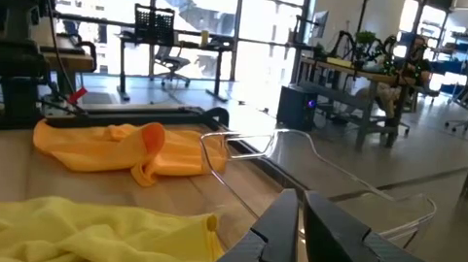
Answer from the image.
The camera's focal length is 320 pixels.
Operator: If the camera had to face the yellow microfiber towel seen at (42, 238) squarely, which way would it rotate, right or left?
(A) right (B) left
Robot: B
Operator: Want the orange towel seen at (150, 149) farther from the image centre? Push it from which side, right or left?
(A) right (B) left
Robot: A
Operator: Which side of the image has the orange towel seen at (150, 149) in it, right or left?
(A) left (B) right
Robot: A
